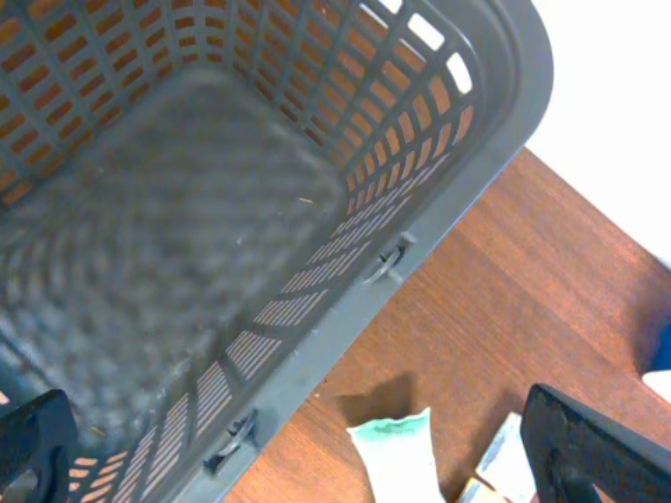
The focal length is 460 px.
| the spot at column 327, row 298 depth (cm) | 21.4 |
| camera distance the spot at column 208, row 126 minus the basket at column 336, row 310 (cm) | 26.7 |
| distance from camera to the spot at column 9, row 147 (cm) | 34.5 |
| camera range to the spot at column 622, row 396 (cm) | 53.6 |
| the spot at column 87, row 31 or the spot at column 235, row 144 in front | spot at column 87, row 31 |
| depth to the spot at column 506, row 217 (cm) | 55.3 |
